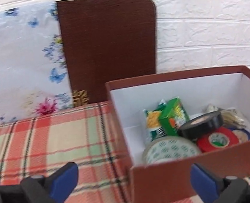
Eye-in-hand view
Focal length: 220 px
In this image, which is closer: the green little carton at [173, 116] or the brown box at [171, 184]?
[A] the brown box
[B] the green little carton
[A] the brown box
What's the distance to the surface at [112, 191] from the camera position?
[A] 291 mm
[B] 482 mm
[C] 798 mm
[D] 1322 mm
[A] 291 mm
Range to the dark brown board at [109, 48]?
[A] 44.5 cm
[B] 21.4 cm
[A] 44.5 cm
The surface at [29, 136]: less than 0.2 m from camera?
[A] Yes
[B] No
[B] No
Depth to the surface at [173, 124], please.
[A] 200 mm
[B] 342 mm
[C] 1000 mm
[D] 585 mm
[B] 342 mm
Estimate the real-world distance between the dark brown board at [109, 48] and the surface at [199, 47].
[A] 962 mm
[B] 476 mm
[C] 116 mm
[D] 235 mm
[D] 235 mm
